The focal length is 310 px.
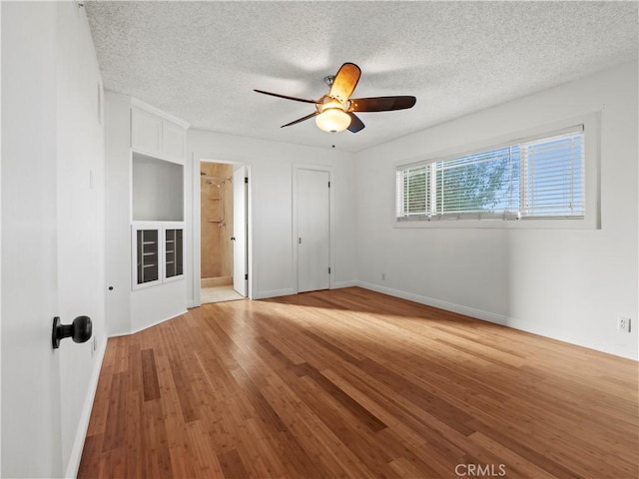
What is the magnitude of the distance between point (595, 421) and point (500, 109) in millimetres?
3350

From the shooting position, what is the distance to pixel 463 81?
3211mm

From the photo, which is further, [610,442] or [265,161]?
[265,161]

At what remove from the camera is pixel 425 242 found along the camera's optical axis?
484 centimetres

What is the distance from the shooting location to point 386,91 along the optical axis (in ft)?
11.3

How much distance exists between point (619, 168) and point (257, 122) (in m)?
4.10

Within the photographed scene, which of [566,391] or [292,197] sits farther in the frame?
[292,197]

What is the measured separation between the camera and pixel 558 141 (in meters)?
3.37

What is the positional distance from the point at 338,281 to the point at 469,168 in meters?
3.12

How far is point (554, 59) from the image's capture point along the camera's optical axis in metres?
2.77

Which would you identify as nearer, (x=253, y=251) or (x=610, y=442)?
(x=610, y=442)

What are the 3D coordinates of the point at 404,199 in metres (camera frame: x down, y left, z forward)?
(-0.69, -1.46, 5.32)

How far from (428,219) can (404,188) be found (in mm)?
777

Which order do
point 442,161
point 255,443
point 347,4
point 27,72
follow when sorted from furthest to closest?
point 442,161 > point 347,4 > point 255,443 > point 27,72

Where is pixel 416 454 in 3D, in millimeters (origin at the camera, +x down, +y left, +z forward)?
(1164, -527, 1687)

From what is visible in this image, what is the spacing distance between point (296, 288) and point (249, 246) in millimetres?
1149

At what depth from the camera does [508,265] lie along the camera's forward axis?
376 centimetres

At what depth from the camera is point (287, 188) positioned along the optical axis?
5535mm

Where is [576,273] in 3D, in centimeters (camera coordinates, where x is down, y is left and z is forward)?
(35, -263, 319)

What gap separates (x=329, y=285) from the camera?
6059 mm

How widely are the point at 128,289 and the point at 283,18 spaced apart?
3.16 meters

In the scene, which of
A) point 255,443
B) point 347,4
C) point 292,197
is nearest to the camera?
point 255,443

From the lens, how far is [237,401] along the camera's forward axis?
2.17 metres
